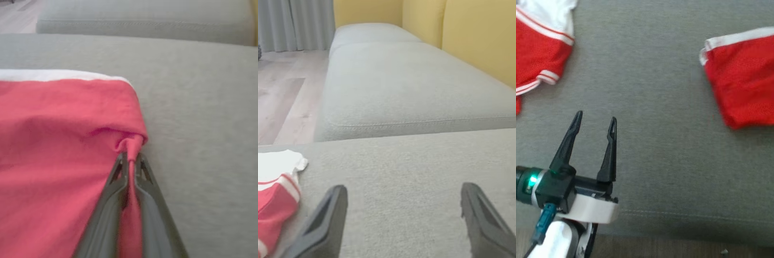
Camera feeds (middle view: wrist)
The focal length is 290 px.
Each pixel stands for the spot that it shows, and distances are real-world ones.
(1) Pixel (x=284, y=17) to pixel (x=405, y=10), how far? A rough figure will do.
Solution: That's roughly 1600 mm.
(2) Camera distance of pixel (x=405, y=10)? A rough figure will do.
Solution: I'd estimate 2553 mm.
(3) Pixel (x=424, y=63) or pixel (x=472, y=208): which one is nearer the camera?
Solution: Pixel (x=472, y=208) is in front.
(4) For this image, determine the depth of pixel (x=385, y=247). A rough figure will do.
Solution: Roughly 241 mm from the viewpoint.
